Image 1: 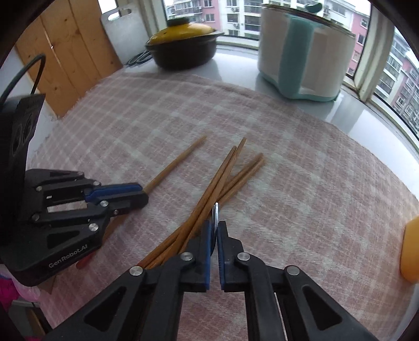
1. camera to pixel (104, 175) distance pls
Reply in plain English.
Relative to the camera, pixel (104, 175) sits at a depth of 175 mm.
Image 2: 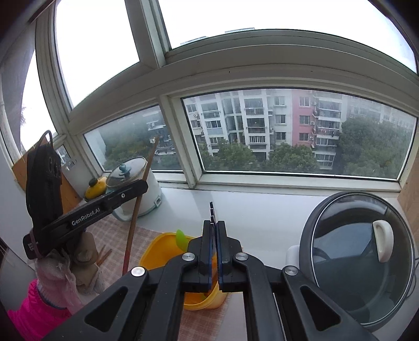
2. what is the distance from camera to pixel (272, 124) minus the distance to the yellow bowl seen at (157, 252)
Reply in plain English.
Relative to the yellow bowl seen at (157, 252), pixel (272, 124) is further back by 138 mm.
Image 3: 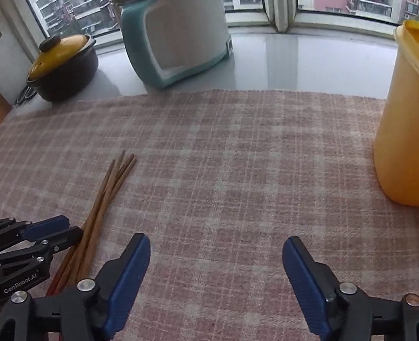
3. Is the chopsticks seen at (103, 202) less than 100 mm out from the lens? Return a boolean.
False
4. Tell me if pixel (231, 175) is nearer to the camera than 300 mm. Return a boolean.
True
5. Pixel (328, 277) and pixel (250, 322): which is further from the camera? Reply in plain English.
For pixel (328, 277) versus pixel (250, 322), the deeper object is pixel (250, 322).
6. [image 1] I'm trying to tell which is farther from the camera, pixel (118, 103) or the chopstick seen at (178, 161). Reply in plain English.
Given pixel (118, 103) and the chopstick seen at (178, 161), the farther one from the lens is pixel (118, 103).
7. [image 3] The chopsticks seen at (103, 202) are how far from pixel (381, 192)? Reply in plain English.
The real-world distance between pixel (381, 192) and the chopsticks seen at (103, 202) is approximately 288 mm.
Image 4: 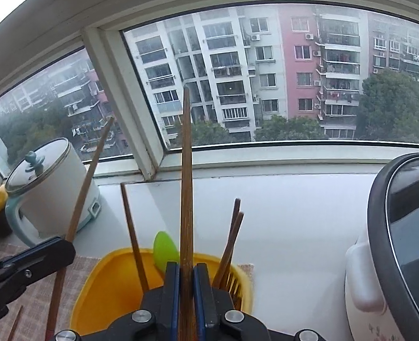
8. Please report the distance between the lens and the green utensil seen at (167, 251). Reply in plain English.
The camera's distance to the green utensil seen at (167, 251) comes out to 190 mm.
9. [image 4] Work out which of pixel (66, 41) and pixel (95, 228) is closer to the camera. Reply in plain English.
Between pixel (66, 41) and pixel (95, 228), the one closer to the camera is pixel (66, 41).
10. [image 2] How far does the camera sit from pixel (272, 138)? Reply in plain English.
The camera is separated from pixel (272, 138) by 437 mm.
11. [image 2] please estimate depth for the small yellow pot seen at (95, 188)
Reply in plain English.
The small yellow pot seen at (95, 188) appears at a camera distance of 580 mm.
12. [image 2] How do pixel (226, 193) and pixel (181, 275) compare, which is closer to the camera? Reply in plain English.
The nearer to the camera, of pixel (226, 193) and pixel (181, 275), is pixel (181, 275).
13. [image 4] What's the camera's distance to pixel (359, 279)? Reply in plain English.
The estimated depth of pixel (359, 279) from the camera is 161 mm.
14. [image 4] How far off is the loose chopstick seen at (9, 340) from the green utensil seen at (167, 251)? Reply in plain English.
The vector from the green utensil seen at (167, 251) to the loose chopstick seen at (9, 340) has a length of 391 mm.
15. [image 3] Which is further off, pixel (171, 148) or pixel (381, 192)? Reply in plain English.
Seen from the camera, of pixel (171, 148) and pixel (381, 192) the further one is pixel (171, 148).
